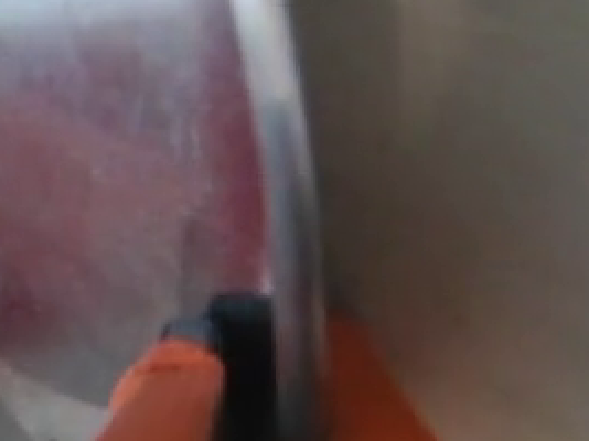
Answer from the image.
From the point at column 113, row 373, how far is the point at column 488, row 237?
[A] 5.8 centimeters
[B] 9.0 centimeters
A
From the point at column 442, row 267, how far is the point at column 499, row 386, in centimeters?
1.4 centimeters.
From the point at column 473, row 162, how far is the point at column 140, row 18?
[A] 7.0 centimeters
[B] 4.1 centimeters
B
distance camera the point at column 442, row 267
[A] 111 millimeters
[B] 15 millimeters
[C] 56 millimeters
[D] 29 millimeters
A
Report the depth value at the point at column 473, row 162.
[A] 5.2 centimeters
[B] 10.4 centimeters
B
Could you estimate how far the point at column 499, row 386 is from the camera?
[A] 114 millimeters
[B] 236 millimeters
A
